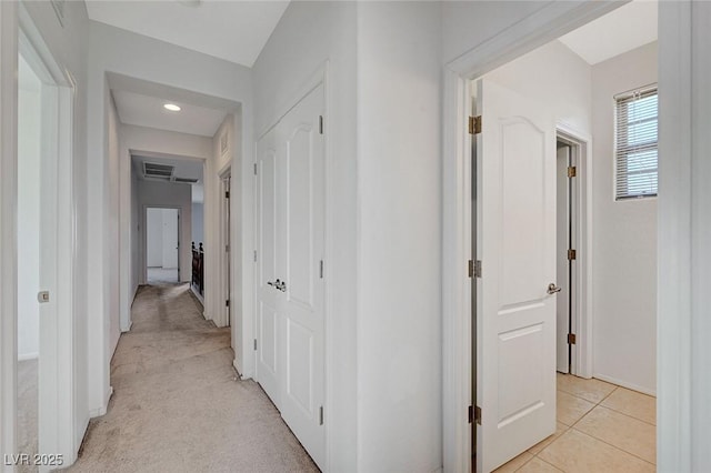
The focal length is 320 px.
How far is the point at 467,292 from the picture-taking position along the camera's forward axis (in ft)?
5.33

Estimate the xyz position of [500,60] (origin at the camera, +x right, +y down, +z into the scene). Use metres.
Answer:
(0.67, -0.81, 1.47)

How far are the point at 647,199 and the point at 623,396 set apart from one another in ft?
5.20

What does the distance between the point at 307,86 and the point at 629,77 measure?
2703 mm

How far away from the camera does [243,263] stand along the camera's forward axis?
2.79 m

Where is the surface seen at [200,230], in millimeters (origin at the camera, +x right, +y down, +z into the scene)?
(-6087, -240, 12539)

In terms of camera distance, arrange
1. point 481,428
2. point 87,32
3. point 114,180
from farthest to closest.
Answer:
point 114,180 → point 87,32 → point 481,428

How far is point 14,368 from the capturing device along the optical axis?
1.05m

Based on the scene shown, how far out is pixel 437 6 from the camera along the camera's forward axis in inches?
64.9

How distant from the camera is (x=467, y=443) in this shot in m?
1.63

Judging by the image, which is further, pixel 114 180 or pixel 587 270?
pixel 114 180

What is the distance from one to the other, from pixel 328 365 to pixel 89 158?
85.4 inches

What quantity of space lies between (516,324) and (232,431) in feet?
6.12

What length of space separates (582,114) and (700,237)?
7.63 feet

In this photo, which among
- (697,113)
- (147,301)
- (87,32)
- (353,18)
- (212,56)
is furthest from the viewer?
(147,301)

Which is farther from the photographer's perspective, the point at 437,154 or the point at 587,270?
the point at 587,270

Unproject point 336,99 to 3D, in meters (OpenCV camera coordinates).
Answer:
(-0.09, -0.66, 1.53)

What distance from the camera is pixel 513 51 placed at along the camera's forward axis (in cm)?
140

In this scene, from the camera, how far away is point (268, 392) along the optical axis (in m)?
2.48

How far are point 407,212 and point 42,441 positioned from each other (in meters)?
2.24

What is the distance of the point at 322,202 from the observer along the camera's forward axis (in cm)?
167

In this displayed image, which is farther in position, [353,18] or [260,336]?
[260,336]

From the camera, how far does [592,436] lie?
6.66 ft
